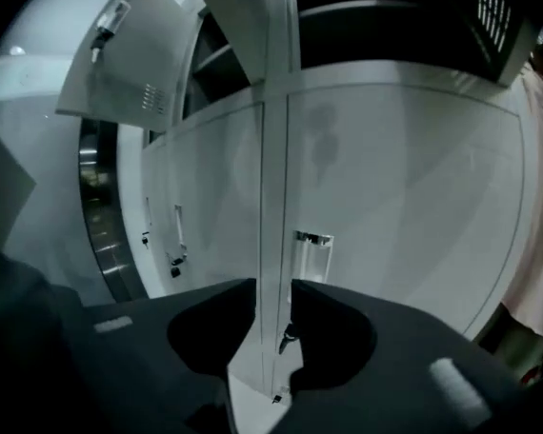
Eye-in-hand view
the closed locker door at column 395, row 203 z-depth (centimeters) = 9.9
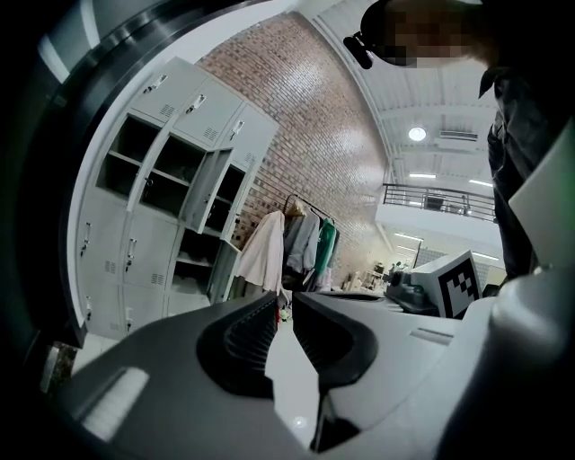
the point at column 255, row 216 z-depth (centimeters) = 138.0
